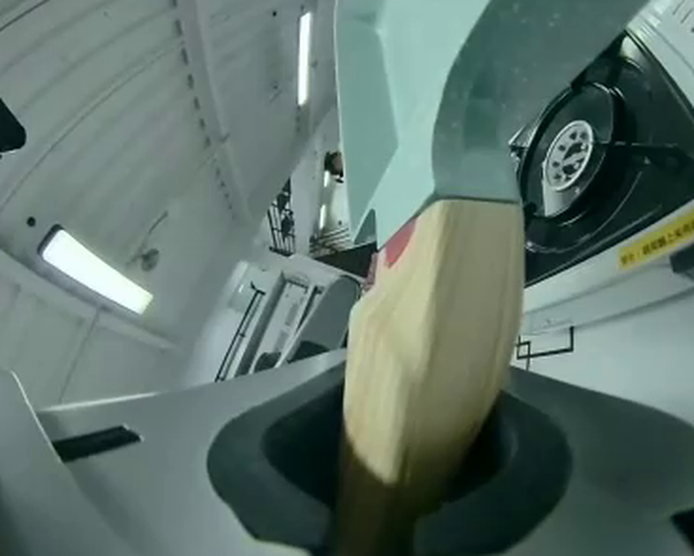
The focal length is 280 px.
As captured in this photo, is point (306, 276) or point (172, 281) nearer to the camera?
point (172, 281)

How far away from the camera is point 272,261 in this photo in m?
4.344

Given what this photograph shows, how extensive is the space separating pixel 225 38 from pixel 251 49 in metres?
0.526

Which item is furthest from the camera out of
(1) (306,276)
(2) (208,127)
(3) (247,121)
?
(1) (306,276)

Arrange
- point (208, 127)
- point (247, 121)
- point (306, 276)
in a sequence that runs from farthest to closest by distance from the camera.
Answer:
point (306, 276)
point (247, 121)
point (208, 127)

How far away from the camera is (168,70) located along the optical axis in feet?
5.925

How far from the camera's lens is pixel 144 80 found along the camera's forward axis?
65.25 inches

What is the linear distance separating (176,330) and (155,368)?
1.873 feet

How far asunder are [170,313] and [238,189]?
6.060ft

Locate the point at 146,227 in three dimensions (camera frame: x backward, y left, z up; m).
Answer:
(-2.554, 1.980, 0.397)

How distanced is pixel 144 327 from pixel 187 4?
10.458 feet

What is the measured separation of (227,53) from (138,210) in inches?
70.02

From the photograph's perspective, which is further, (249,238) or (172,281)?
(249,238)

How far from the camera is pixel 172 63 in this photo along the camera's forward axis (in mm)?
1791

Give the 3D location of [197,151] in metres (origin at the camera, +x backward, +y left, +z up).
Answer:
(-2.742, 1.661, 1.262)

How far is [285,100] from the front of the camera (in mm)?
3927

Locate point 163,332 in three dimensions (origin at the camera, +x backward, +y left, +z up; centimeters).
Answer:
(-351.2, 233.6, -77.8)

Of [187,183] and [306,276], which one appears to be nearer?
[187,183]

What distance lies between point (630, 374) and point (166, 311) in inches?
164.81

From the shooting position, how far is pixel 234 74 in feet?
8.472

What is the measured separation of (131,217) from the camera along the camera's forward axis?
7.571 feet

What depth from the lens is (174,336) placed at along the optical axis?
3761 mm

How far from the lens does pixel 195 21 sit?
1529 mm
